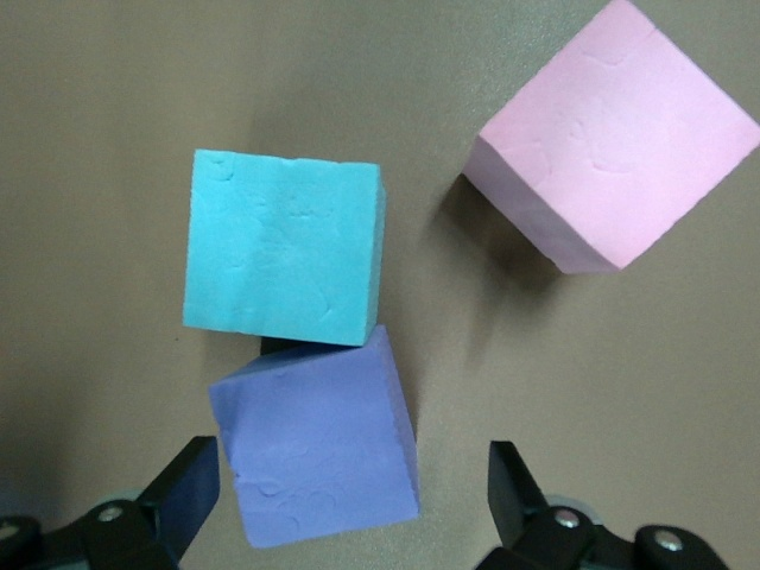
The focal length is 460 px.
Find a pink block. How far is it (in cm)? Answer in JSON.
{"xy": [621, 135], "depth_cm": 14.2}
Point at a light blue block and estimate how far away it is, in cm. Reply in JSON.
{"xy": [286, 244], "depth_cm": 15.0}
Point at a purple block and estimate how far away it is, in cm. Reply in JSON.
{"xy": [315, 424], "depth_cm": 15.2}
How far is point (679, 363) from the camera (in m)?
0.20
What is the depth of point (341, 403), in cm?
15.1
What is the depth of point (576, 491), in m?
0.21
